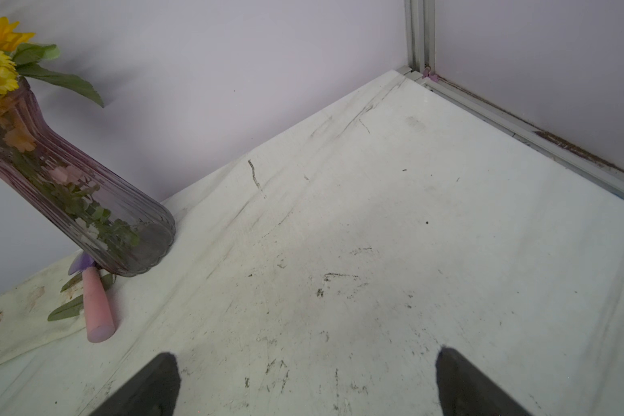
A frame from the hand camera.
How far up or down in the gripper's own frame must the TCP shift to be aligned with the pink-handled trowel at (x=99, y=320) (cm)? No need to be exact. down by 16 centimetres
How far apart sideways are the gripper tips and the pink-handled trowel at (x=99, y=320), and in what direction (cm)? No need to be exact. left by 23 centimetres
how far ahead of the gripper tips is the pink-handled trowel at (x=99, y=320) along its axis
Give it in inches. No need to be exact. 6 inches
